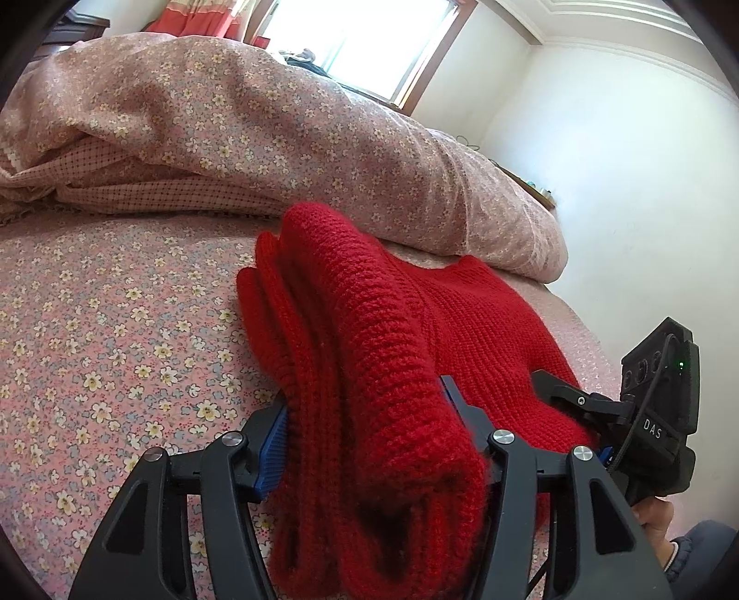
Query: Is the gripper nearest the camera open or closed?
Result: Partly open, around fabric
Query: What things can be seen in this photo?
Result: A red knitted garment, a flowered bed sheet, a bunched-up flowered quilt, a window with a curtain, black grippers and part of a person's hand.
Query: What distance is the spot at (242, 361) from the camera at?
Result: 15.1cm.
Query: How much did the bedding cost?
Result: The photo can't tell us what the bedding cost.
Query: Of the red knitted sweater at (370, 333) and the rolled pink flowered quilt at (231, 116), is the latter farther from the camera? Yes or no?
Result: Yes.
Query: Order the spot at (572, 225) and the spot at (411, 196) by distance to the camera: which is closest?
Result: The spot at (411, 196).
